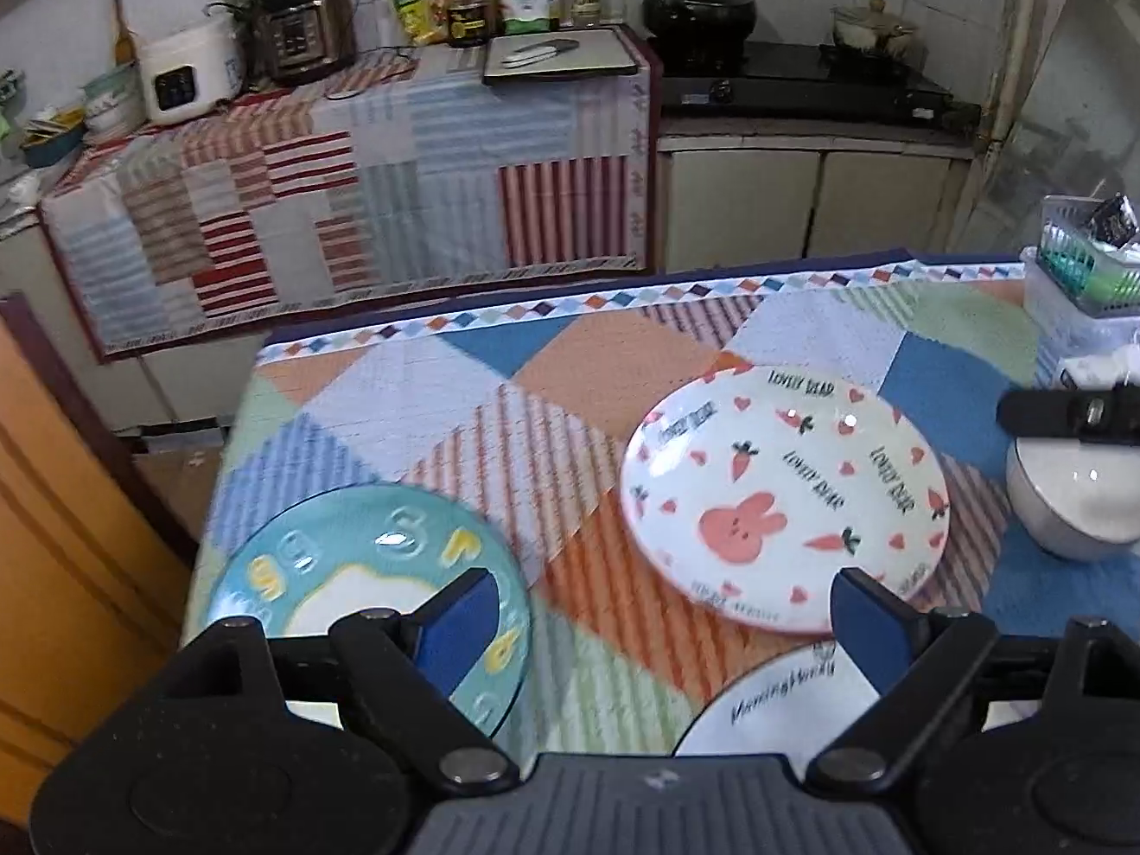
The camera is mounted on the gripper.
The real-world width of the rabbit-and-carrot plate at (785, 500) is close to 7.9 inches.
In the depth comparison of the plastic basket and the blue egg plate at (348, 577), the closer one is the blue egg plate.
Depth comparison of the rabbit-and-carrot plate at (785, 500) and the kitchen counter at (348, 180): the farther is the kitchen counter.
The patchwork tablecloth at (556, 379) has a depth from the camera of 19.0 inches.
